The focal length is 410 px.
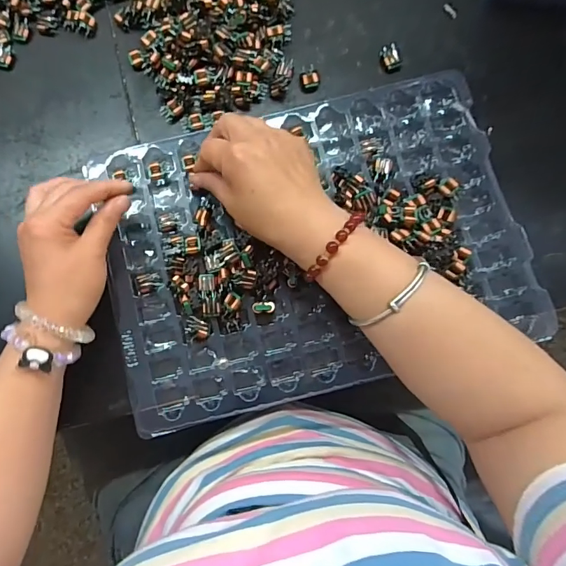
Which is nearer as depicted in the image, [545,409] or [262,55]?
[545,409]

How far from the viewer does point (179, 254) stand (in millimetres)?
330

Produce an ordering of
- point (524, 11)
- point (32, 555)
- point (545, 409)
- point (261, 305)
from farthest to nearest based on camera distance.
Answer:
1. point (32, 555)
2. point (524, 11)
3. point (261, 305)
4. point (545, 409)

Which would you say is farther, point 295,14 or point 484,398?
point 295,14

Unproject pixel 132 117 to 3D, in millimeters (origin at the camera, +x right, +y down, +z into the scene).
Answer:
(-141, -152, 363)

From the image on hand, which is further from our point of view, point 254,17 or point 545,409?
point 254,17

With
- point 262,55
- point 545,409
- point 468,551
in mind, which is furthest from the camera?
point 262,55

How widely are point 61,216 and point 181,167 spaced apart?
123mm

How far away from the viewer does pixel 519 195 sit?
20.23 inches

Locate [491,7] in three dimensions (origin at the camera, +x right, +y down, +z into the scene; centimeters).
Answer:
(18.2, -25.0, 41.6)

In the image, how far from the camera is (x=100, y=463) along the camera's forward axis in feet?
1.445

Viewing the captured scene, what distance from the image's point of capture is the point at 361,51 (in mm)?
405

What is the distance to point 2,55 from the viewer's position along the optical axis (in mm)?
350

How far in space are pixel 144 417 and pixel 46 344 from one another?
99 mm

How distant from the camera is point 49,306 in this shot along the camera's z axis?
25.7cm

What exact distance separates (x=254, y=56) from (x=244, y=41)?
0.047ft

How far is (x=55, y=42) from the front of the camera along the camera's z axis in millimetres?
363

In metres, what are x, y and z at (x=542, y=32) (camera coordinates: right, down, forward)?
(0.229, -0.229, 0.427)

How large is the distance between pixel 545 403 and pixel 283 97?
0.306 metres

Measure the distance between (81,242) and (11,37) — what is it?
0.247 metres

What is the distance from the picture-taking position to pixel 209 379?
0.334 metres

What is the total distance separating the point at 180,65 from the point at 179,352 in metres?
0.256

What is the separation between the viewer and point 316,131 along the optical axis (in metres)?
0.369
